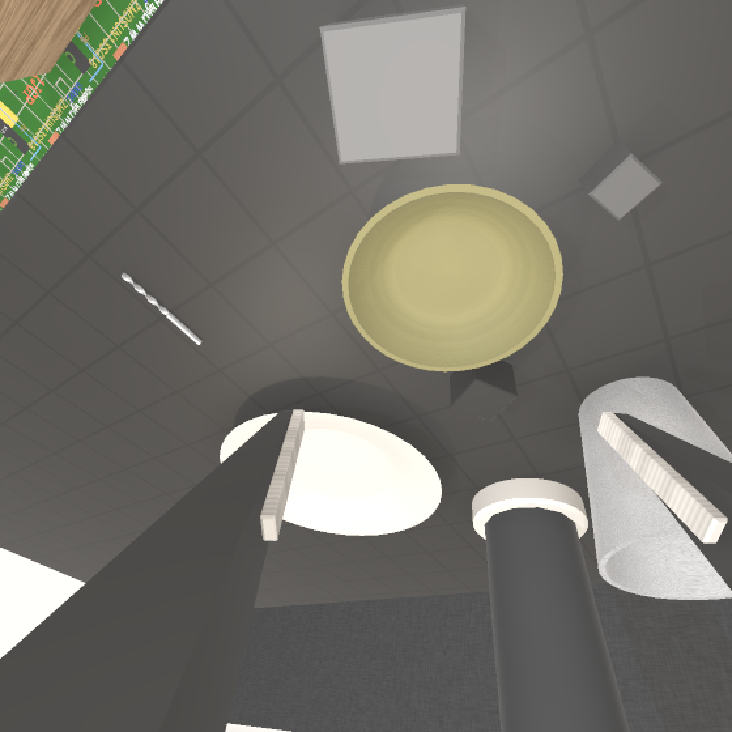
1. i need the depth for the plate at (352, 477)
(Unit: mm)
roughly 349 mm
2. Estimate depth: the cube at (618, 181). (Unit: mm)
roughly 152 mm
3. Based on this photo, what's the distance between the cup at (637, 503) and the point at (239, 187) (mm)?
roughly 236 mm
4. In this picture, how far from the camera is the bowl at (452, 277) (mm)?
roughly 205 mm
